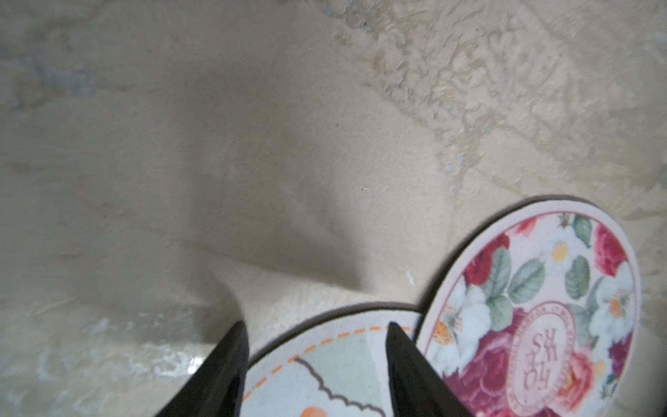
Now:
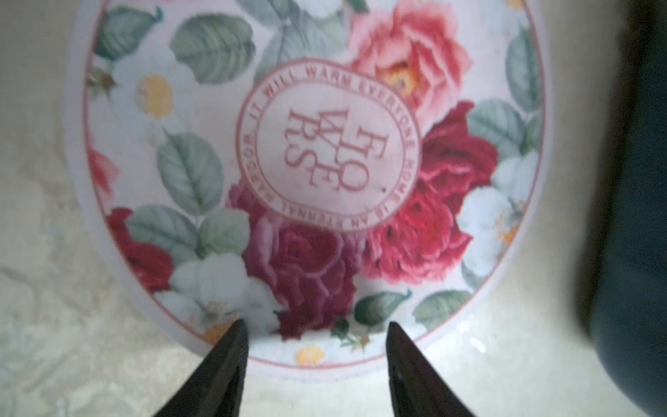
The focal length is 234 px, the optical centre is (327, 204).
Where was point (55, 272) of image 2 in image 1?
out of view
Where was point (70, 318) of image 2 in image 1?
out of view
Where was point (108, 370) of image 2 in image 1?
out of view
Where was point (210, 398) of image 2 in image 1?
on the gripper
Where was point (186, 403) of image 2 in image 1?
on the gripper
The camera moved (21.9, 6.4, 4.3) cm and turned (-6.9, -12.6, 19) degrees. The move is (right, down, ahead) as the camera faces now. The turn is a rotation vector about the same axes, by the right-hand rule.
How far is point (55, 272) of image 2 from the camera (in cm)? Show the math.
Match in image 1: out of view, so can't triangulate
Estimated depth ≈ 8.7 cm
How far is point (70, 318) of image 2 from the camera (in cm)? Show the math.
Match in image 1: out of view, so can't triangulate
Estimated depth ≈ 9.2 cm
